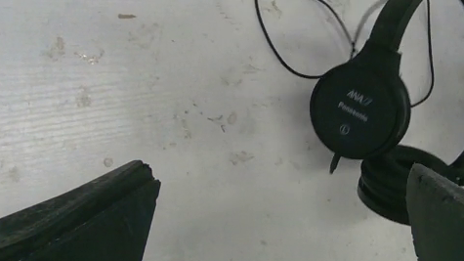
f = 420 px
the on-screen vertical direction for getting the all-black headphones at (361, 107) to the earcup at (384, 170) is down
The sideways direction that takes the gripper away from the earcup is left.
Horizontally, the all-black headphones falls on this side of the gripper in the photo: right
